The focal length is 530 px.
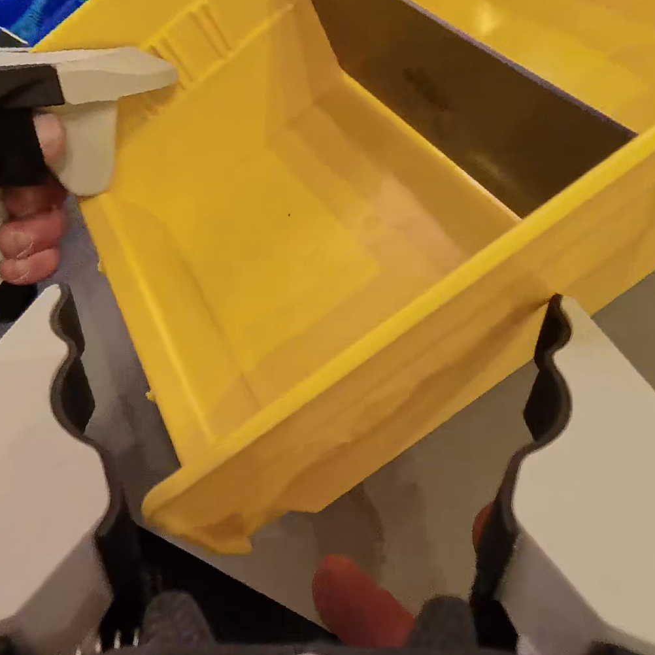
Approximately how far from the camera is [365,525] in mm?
221

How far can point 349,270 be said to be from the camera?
8.92 inches

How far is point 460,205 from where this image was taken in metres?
0.22

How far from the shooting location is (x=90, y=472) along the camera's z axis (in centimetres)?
7.4

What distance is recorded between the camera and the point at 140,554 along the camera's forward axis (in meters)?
0.24

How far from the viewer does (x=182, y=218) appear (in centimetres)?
27.7

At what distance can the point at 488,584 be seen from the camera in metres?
0.08

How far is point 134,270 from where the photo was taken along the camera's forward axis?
204mm

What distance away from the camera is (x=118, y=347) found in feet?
1.06
